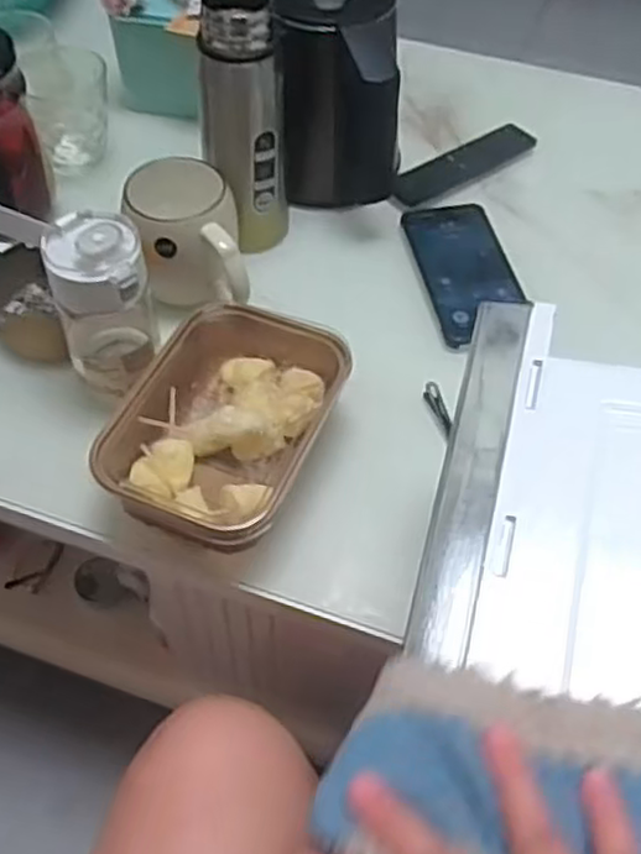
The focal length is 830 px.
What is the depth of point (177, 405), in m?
0.55
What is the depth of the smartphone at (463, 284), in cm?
71.0
